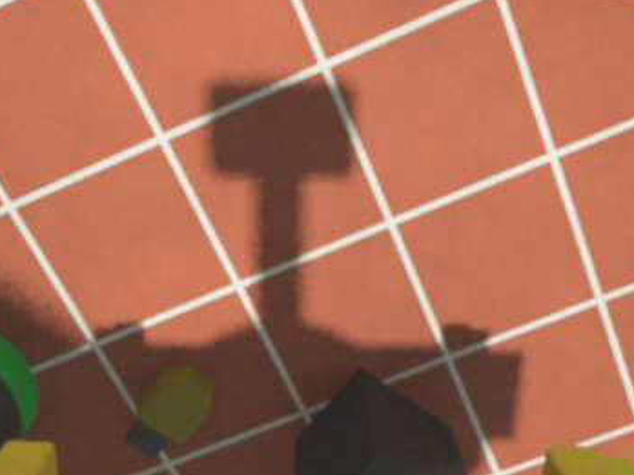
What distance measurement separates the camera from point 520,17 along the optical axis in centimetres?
19.1

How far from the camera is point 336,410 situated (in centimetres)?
22.3

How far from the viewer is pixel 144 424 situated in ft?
0.740

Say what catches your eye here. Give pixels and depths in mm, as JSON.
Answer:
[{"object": "USB stick", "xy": [170, 410], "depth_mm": 221}]

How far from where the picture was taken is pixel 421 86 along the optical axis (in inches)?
7.75

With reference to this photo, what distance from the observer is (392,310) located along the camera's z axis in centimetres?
22.1

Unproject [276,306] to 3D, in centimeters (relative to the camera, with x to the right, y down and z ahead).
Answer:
(-1.3, 2.2, 22.0)

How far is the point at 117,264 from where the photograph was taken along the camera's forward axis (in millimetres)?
213

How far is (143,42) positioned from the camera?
7.49 inches

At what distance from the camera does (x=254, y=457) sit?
0.240 metres

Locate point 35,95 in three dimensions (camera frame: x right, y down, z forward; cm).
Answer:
(-8.0, -4.0, 19.4)
